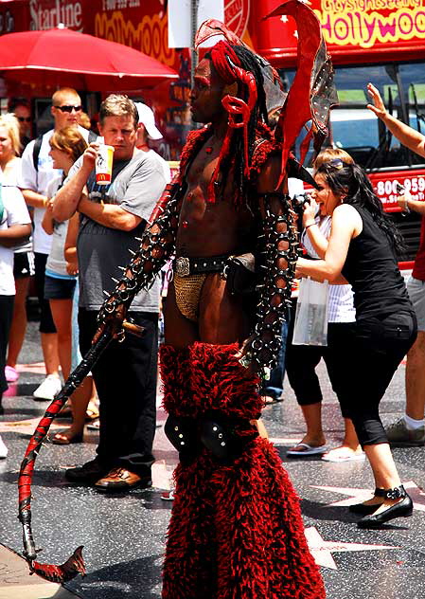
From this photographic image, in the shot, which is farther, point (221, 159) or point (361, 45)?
point (361, 45)

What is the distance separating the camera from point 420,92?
1672 centimetres

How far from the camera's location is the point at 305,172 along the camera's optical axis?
21.5 ft

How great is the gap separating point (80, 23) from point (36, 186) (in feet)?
23.1

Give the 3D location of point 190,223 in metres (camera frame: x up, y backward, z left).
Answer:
(0.29, -6.52, 0.08)

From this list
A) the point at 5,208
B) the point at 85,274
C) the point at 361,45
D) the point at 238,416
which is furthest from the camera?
the point at 361,45

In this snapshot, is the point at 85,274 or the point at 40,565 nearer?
the point at 40,565

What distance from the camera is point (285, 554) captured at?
6.31m

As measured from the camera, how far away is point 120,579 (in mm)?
7256

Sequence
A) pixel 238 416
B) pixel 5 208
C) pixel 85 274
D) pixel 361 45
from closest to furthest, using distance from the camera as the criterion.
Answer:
pixel 238 416 < pixel 85 274 < pixel 5 208 < pixel 361 45

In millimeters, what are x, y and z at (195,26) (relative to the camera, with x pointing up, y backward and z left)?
(1833, -11585, 114)

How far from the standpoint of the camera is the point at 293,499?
6409 millimetres

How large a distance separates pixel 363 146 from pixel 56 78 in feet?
11.3

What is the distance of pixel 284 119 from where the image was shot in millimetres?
6267

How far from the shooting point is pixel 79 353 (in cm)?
1143

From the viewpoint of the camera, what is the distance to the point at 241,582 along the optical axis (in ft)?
20.2

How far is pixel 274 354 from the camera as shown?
6109 millimetres

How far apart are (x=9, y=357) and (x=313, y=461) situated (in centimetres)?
439

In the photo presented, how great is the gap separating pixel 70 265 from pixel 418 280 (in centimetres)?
223

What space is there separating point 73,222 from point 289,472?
216 centimetres

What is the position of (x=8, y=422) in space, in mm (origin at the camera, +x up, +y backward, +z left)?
(-841, -11834, 1402)

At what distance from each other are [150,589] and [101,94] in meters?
12.8
